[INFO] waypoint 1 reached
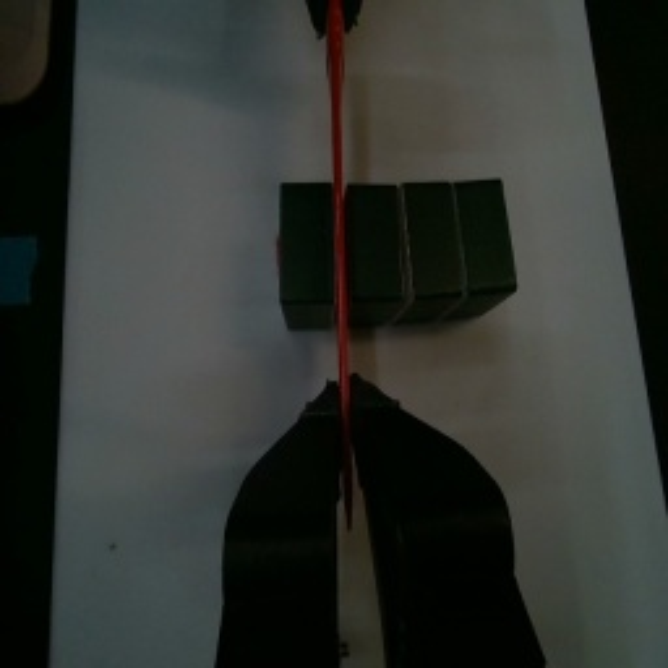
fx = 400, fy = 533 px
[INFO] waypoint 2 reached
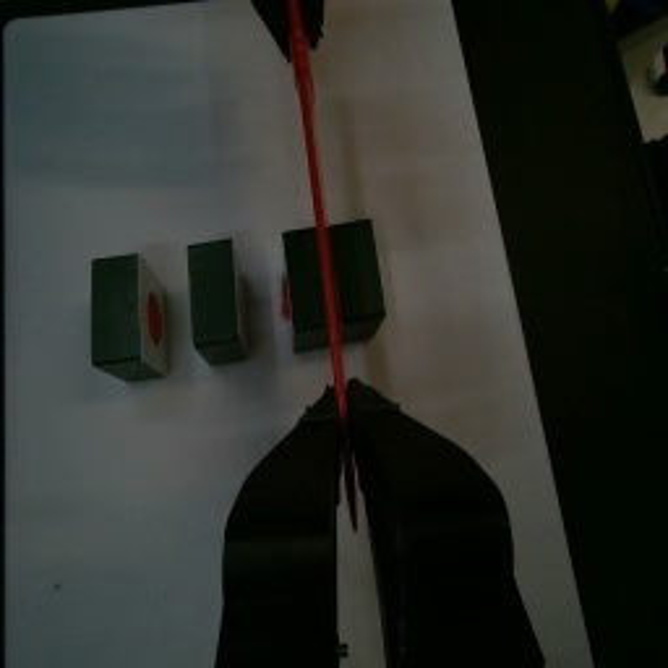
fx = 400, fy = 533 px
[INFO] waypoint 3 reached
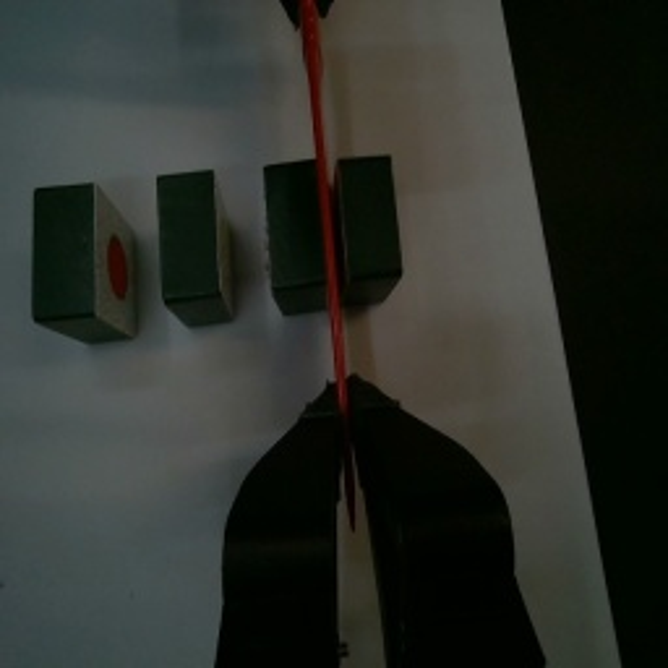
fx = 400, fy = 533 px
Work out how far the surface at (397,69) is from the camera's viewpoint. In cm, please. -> 17.4 cm.
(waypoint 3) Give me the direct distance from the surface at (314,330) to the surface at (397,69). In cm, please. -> 9.5 cm.
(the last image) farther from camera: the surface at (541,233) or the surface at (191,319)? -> The surface at (541,233).
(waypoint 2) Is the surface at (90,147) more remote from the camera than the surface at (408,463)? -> Yes.
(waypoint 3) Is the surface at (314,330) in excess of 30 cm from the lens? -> No.
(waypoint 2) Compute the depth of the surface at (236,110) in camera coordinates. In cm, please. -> 20.8 cm.
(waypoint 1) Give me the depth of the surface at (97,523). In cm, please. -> 14.2 cm.
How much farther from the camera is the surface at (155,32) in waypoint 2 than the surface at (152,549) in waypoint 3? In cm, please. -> 7.9 cm.
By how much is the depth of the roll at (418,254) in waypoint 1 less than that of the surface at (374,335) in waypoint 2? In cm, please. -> 4.3 cm.
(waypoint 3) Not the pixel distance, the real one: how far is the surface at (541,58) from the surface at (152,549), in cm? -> 21.9 cm.
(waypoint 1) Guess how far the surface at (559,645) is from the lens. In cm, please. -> 14.5 cm.
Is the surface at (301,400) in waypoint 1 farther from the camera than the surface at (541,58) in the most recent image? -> No.
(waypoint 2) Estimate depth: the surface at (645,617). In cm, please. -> 16.3 cm.
